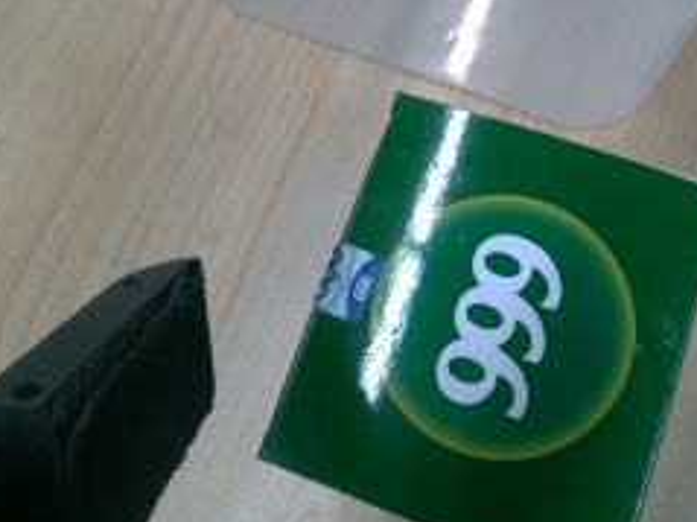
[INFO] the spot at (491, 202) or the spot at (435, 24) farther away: the spot at (435, 24)
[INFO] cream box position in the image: cream box not found
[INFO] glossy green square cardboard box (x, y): (497, 345)
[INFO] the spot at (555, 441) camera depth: 12.2 cm
